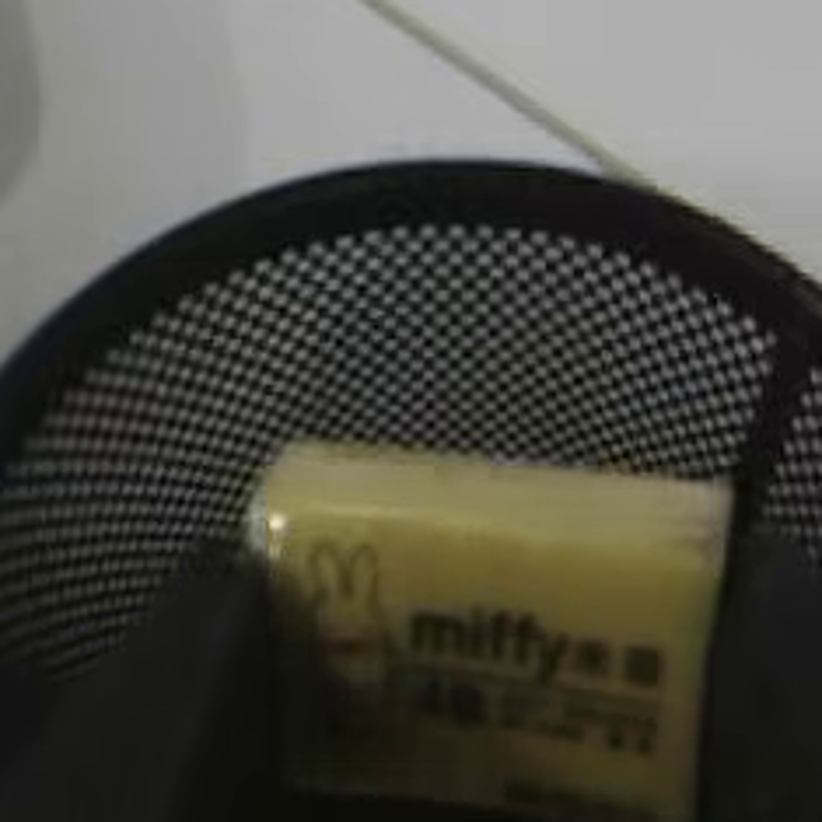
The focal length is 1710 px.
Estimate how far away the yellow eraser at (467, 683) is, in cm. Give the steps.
Physical size ≈ 2.3 cm
Opposite edges: (452, 803), (496, 464)
Size in pixels = √((496 - 452)² + (803 - 464)²) = 342 px
Depth = focal length × physical size / size in pixels = 1710 × 2.3 / 342 = 11.5 cm
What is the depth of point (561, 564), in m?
0.109
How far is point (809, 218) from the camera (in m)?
0.273
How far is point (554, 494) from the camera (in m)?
0.113
